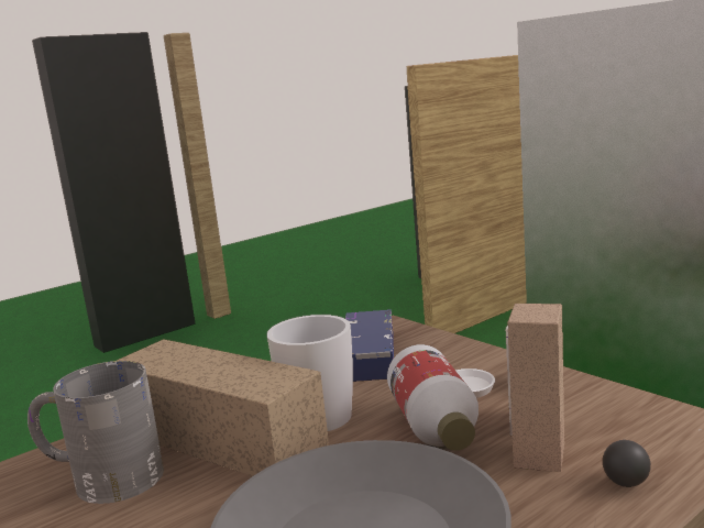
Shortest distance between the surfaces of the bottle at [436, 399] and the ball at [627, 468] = 10.4cm
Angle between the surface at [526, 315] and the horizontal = 0°
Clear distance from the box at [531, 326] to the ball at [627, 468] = 3.3cm
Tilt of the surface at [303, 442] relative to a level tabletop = 90°
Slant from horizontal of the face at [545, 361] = 90°
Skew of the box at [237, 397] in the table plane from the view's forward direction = 53°
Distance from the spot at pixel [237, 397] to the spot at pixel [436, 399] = 17.5cm
